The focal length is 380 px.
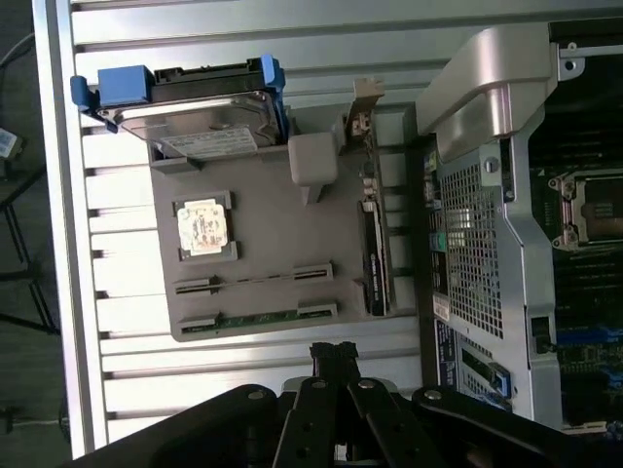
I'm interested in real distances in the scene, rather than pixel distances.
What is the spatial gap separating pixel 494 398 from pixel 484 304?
0.062m

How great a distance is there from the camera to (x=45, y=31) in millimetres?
366

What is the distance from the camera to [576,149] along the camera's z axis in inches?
13.90

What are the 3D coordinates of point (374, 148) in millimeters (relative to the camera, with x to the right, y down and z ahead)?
(49, -69, 294)

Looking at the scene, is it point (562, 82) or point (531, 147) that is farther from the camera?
point (531, 147)

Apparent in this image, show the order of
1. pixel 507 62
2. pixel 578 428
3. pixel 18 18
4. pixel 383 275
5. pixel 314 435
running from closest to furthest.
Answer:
1. pixel 314 435
2. pixel 507 62
3. pixel 383 275
4. pixel 578 428
5. pixel 18 18

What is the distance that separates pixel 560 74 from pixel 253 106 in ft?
0.568

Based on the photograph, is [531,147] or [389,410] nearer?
[389,410]

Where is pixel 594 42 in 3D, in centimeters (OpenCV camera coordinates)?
(15.3, -10.6, 20.5)

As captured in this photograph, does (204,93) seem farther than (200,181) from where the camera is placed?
No

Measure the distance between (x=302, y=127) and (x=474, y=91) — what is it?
0.179 m

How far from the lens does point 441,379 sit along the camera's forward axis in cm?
35.8

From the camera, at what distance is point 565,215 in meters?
0.351

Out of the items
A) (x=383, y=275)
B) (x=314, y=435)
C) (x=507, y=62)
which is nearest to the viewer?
(x=314, y=435)

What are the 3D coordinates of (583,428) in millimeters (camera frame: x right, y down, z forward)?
(250, 173, 347)

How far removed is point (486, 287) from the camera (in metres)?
0.250

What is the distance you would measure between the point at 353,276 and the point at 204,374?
17.5 centimetres

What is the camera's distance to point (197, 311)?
36.3 cm

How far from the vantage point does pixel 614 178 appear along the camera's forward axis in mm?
354

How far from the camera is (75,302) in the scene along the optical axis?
373mm

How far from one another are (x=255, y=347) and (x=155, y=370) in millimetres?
102

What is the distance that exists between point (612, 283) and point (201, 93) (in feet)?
1.291

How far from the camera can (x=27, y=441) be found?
121.6cm
